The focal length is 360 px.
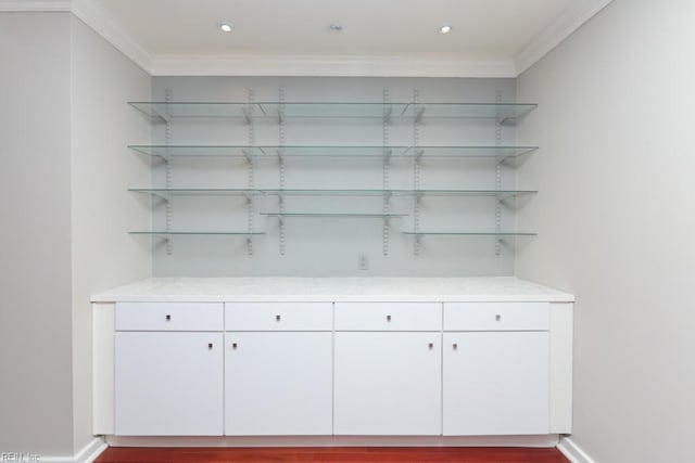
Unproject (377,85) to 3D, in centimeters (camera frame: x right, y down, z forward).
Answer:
(22, -108, 268)

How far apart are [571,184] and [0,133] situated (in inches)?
122

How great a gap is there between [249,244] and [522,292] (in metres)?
1.87

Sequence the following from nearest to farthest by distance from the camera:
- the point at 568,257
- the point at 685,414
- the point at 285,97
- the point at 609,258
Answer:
the point at 685,414, the point at 609,258, the point at 568,257, the point at 285,97

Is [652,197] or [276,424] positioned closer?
[652,197]

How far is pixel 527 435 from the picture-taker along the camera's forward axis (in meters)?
2.17

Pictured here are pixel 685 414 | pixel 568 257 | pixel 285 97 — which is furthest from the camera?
pixel 285 97

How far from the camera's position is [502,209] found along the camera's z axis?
107 inches

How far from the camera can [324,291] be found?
2.22 metres

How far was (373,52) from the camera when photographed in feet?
8.29

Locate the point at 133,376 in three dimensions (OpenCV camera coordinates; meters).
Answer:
(-1.22, 0.83, 2.07)

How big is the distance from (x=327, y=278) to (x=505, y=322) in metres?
1.23

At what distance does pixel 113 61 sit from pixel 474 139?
2463 millimetres

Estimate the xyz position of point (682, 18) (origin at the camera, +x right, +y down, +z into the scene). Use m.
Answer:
(1.31, -0.83, 1.43)

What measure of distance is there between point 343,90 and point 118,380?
7.73 ft

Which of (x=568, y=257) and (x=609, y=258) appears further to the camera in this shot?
(x=568, y=257)

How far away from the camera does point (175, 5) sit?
6.59 ft

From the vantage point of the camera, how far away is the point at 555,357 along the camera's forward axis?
2098 mm

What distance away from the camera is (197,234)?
8.87 ft

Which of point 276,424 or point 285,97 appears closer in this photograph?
point 276,424

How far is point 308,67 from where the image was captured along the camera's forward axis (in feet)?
8.59

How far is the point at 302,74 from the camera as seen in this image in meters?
2.63

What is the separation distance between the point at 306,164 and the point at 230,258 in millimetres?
901
